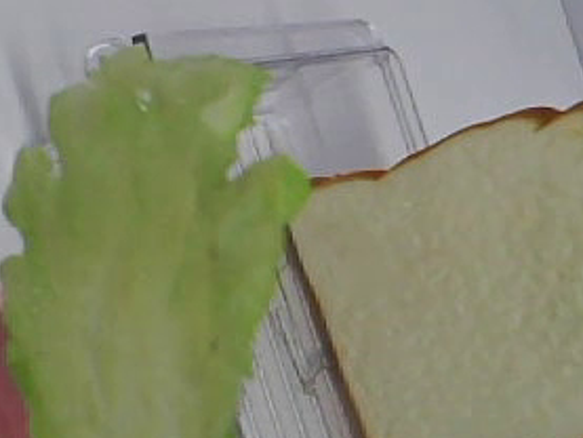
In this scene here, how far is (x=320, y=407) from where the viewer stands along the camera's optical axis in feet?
1.158

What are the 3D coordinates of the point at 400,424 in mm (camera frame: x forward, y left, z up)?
(350, -37, -69)

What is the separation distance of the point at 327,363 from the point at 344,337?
0.013 m

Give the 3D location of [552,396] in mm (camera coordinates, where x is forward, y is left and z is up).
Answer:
(322, -79, -54)

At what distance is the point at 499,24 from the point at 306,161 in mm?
201

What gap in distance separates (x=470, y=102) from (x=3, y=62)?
26.5cm

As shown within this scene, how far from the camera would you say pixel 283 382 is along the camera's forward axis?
0.341m

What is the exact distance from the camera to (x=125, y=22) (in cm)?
33.0

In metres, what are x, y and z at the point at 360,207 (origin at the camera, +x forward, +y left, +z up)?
(0.344, -0.023, 0.004)

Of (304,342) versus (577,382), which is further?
(304,342)

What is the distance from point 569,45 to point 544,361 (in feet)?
1.059

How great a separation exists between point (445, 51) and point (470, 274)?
0.614ft

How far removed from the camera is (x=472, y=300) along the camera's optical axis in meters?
0.330

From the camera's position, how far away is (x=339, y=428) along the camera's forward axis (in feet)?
1.174

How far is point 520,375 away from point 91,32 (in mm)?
169

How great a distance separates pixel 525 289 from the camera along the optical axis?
1.055 ft

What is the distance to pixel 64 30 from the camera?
310 millimetres

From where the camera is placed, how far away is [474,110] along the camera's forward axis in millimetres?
498

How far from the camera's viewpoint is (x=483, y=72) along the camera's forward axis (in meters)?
0.513
